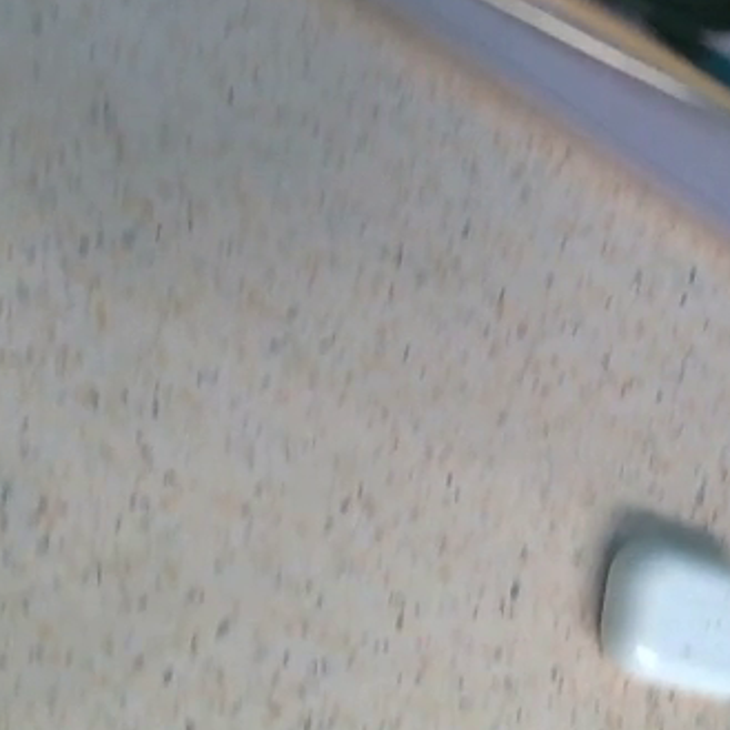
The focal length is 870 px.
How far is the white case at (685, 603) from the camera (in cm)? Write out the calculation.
True span ≈ 4.5 cm
Edges: (670, 685), (697, 546)
Span in pixels = sqrt((697 - 670)^2 + (685 - 546)^2) = 142 px
Distance = focal length * true span / span in pixels = 870 * 4.5 / 142 = 27.6 cm
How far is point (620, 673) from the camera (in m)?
0.285
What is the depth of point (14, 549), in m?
0.223
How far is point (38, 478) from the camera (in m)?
0.229
